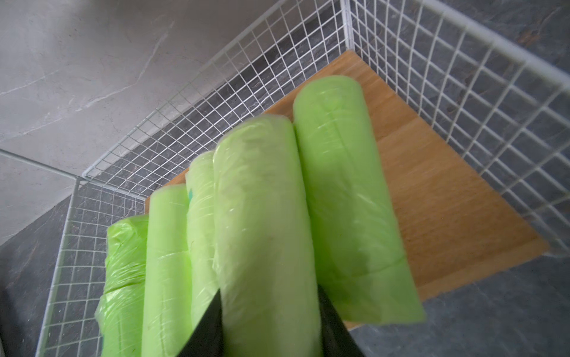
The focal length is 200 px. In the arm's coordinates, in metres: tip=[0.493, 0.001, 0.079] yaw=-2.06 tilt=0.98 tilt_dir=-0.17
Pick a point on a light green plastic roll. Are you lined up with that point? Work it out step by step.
Light green plastic roll: pixel (265, 216)
Going straight down, the gripper lands at: (275, 292)
Gap right in the image ≈ 0.011 m, ignoring height (the point only appears left of the landing spot because of the viewpoint)
Gap up in the image ≈ 0.025 m
Image right, in the arm's axes = (cos(yaw), sin(yaw)) = (cos(-2.06), sin(-2.06)) = (-0.470, -0.883)
Image up, in the arm's axes = (-sin(yaw), cos(yaw)) = (0.883, -0.470)
Move = gap right · image right + gap up · image up = 0.011 · (-0.470, -0.883) + 0.025 · (0.883, -0.470) = (0.017, -0.021) m
Target = tip + move = (0.493, 0.001) + (0.017, -0.021) = (0.510, -0.020) m
Distance to move = √(0.017² + (-0.021)²) = 0.027 m
Lined up (within 0.02 m)? 0.027 ≥ 0.02, so no
